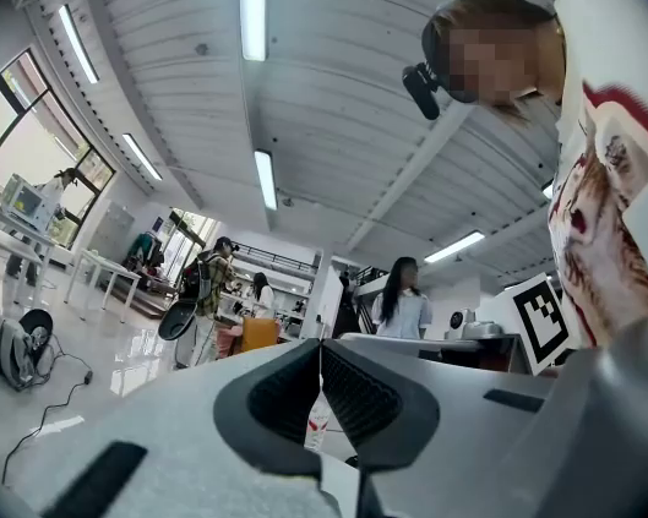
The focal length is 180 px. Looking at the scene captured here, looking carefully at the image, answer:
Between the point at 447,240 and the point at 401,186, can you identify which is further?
the point at 447,240

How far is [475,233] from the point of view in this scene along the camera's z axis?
2.122 meters

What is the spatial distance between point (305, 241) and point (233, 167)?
2.316 m

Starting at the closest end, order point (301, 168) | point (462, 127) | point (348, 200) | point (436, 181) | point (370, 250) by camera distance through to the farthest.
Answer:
point (462, 127), point (436, 181), point (301, 168), point (348, 200), point (370, 250)

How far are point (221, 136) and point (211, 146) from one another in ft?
1.108

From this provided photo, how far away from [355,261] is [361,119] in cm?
324.9

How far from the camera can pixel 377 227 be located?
3.388m

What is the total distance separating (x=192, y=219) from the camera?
491.0 cm

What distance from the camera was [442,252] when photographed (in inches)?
110.33

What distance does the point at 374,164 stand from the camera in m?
2.119

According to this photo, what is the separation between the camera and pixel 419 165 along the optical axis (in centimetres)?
175.2

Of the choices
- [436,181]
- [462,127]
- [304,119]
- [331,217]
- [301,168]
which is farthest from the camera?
[331,217]

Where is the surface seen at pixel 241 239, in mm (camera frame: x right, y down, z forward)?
(-2505, -587, 5327)

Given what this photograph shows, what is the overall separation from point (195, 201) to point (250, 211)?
4.923 ft

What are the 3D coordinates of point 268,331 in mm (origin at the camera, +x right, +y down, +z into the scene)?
(-594, 791, 1900)

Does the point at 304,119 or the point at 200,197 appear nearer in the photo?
the point at 304,119

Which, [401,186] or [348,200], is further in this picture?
[348,200]

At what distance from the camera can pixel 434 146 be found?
4.841 feet

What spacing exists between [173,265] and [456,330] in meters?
6.804

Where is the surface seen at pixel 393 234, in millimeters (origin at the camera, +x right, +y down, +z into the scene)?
(1372, -474, 3486)

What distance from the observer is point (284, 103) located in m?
1.568

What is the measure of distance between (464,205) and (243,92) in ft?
10.090

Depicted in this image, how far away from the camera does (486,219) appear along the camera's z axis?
234.0cm
